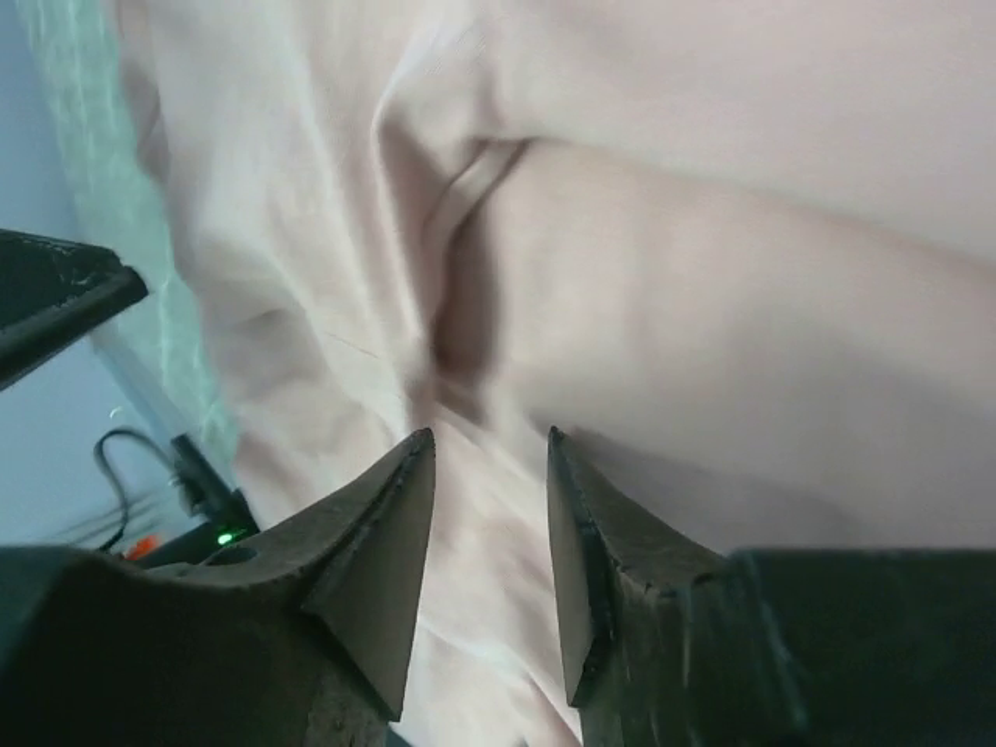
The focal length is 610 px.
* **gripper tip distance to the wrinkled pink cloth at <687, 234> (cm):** 7.1
